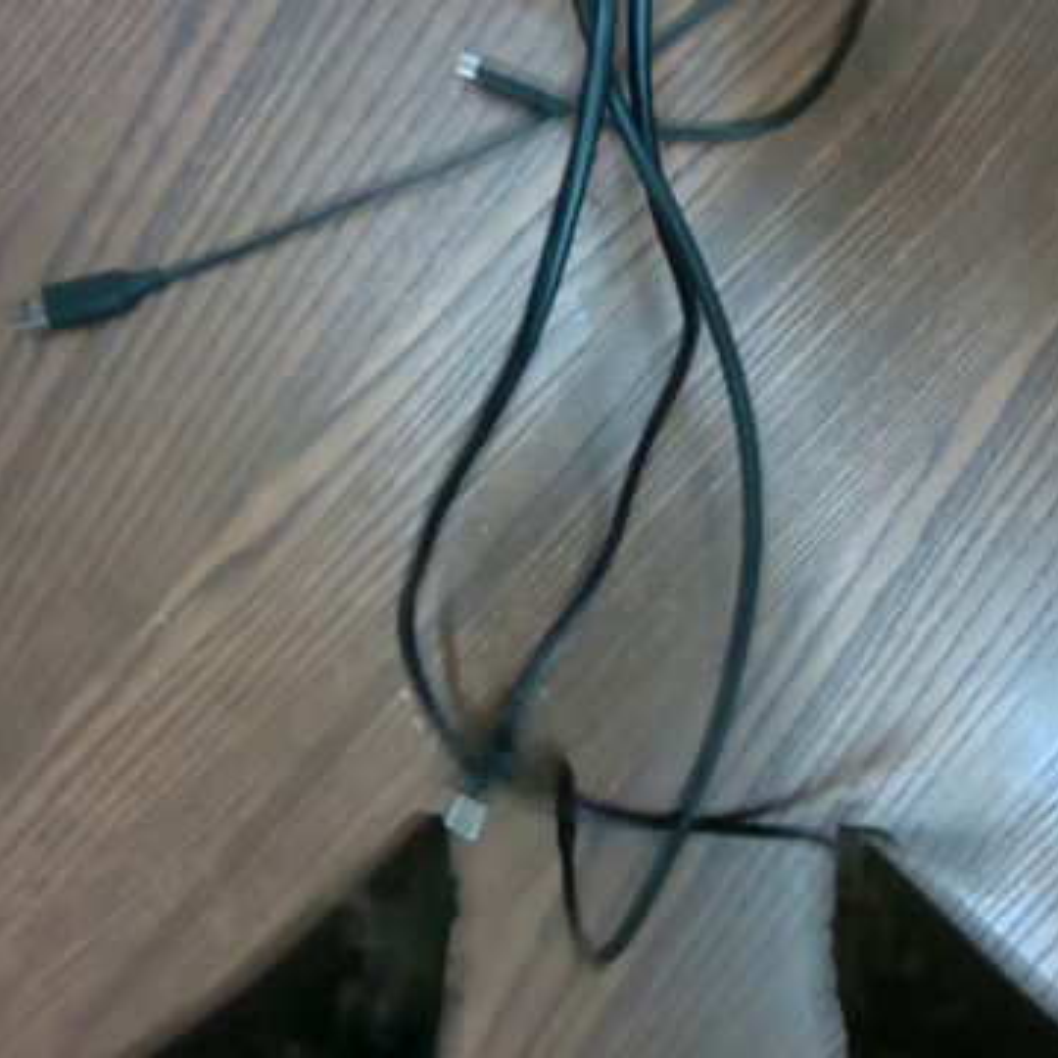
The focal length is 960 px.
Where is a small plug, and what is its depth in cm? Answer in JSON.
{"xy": [74, 304], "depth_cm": 31.8}
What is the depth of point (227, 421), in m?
0.33
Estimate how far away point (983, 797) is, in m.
0.35
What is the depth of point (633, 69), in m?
0.32
